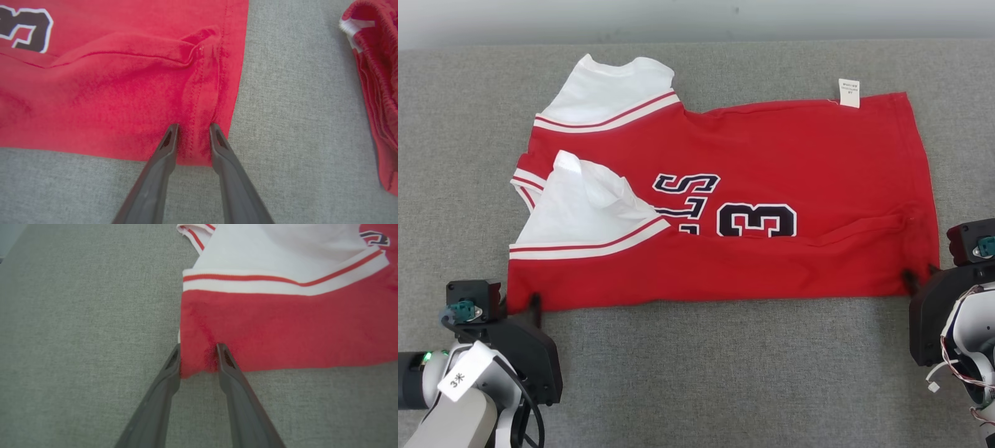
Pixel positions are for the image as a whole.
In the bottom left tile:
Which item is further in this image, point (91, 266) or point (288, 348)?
point (91, 266)

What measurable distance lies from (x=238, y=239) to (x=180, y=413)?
0.14 metres

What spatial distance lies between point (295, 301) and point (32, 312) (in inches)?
8.66

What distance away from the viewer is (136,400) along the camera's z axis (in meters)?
0.10

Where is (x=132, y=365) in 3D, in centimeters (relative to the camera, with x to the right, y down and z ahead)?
(-4.5, 2.4, 10.4)

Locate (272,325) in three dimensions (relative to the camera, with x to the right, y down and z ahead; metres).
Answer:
(0.053, -0.004, 0.108)

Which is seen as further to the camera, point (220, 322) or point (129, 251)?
point (129, 251)

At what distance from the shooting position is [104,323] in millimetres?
116

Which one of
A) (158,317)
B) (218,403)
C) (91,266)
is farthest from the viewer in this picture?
(91,266)

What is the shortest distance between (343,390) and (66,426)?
18.3cm

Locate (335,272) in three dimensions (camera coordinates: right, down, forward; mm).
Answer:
(108, -46, 115)

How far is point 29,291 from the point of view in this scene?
139mm

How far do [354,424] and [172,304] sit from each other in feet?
0.48

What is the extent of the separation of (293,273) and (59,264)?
0.22 m

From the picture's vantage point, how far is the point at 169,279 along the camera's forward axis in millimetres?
127

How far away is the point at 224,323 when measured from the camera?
0.348 feet

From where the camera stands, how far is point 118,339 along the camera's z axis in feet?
0.36

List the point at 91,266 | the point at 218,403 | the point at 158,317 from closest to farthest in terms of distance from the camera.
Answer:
the point at 218,403, the point at 158,317, the point at 91,266

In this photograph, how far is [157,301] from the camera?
0.12 meters

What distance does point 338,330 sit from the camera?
0.10 metres

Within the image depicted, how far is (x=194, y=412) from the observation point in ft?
0.31

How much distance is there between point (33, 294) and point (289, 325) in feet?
0.74

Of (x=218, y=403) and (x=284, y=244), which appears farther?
(x=284, y=244)
